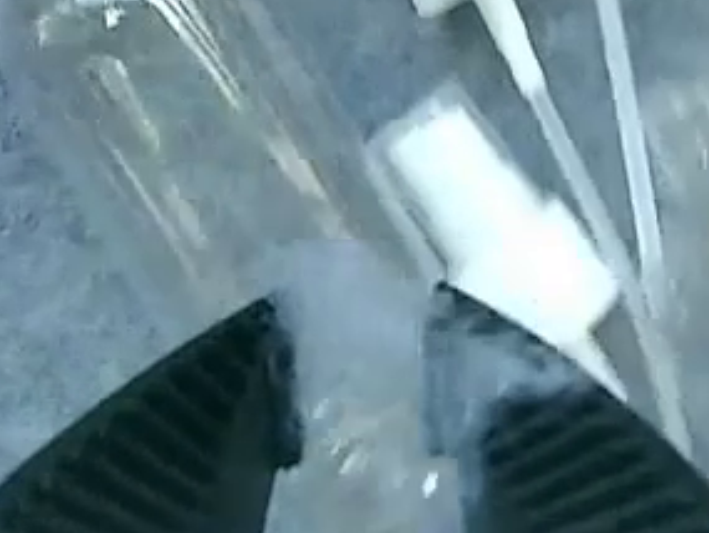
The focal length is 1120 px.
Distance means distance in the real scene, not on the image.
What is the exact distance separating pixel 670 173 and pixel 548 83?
2.4cm

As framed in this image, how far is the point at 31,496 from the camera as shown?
3.96 inches

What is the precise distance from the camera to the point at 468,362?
0.117 m

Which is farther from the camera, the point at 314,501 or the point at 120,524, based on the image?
the point at 314,501

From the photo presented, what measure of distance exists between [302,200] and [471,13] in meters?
0.042

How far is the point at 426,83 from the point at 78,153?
61 millimetres

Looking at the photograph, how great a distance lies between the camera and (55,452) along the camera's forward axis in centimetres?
10.7

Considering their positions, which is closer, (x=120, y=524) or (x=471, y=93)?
(x=120, y=524)

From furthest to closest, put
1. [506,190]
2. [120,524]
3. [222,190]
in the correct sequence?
[222,190] → [506,190] → [120,524]

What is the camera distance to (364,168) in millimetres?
186

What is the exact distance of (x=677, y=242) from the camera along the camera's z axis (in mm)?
184

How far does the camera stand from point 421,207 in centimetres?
17.5

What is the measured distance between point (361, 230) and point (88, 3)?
0.195ft

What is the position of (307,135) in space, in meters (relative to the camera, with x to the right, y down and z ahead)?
(-0.008, -0.022, 0.186)

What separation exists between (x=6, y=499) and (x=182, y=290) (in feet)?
0.316

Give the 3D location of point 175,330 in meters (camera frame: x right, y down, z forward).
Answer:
(-0.031, 0.011, 0.197)

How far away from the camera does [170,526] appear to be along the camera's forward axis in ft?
0.327

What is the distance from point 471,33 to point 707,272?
0.055 metres

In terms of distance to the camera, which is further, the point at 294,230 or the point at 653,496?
the point at 294,230

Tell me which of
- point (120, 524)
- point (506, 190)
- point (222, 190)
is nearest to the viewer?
point (120, 524)

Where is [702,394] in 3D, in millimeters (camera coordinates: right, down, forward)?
(58, 21, 190)

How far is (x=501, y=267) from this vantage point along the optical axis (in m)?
0.169

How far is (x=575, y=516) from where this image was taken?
98mm
